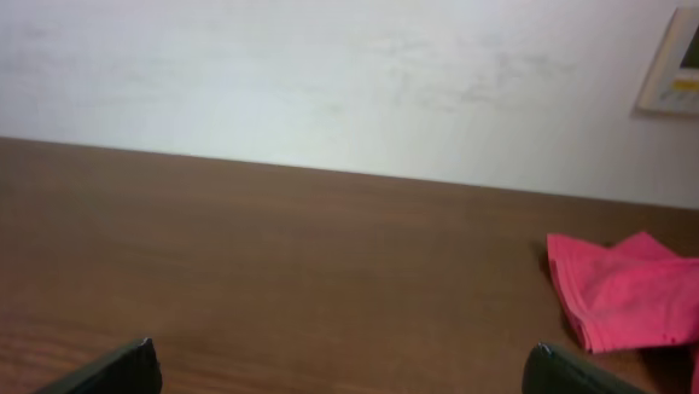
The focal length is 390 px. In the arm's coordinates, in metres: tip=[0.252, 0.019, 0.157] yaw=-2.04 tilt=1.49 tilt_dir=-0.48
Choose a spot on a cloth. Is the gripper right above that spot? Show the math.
Cloth: pixel (644, 296)
Going straight down, the gripper lands: below the picture
Error right in the picture ≈ 0.265 m
Error up in the picture ≈ 0.191 m
Picture right, in the arm's axes = (cos(yaw), sin(yaw)) = (cos(-2.04), sin(-2.04)) = (-0.452, -0.892)
Picture up, in the arm's axes = (-sin(yaw), cos(yaw)) = (0.892, -0.452)
Move = error right · picture right + error up · picture up = 0.265 · (-0.452, -0.892) + 0.191 · (0.892, -0.452) = (0.051, -0.323) m
Goal = tip + move = (0.252, 0.019) + (0.051, -0.323) = (0.303, -0.304) m
Distance to move = √(0.051² + (-0.323)²) = 0.327 m
Lined up (within 0.02 m)? 0.327 ≥ 0.02, so no
